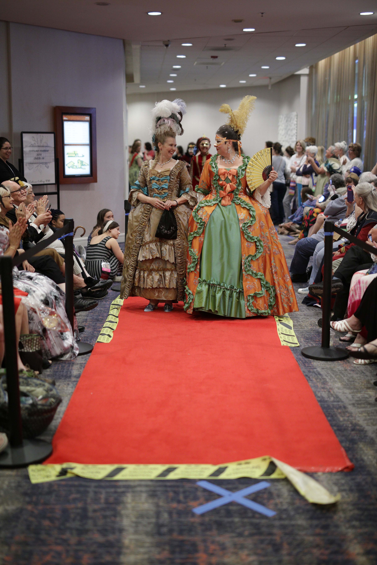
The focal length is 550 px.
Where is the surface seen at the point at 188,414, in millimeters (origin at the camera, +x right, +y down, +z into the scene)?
(-1, 659, 2756)

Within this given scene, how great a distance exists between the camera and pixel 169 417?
2.72 meters

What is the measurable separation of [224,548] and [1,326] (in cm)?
160

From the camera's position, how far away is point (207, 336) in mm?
4035

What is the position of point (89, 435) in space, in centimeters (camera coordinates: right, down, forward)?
(-45, 70, 254)

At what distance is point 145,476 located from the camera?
7.20 ft

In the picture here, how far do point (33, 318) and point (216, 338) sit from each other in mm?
1326

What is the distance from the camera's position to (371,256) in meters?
4.04

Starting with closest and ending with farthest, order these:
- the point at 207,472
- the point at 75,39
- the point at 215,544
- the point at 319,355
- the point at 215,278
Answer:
the point at 215,544, the point at 207,472, the point at 319,355, the point at 215,278, the point at 75,39

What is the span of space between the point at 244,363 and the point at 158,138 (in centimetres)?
207

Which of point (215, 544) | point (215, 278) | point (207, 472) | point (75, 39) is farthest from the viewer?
point (75, 39)

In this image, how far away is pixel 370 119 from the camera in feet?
30.5

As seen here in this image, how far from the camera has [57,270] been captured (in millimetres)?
4285

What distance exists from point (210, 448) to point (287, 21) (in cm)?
657

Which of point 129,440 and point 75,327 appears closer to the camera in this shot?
point 129,440

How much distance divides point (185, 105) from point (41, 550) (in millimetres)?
3758

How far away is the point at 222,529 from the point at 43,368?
185 centimetres

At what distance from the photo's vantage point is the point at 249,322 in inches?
172

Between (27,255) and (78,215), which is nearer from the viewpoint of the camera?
(27,255)

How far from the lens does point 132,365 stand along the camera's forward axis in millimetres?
3457

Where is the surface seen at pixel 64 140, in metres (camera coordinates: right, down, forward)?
(-1.75, -2.00, 7.80)

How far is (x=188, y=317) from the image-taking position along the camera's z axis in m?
4.57
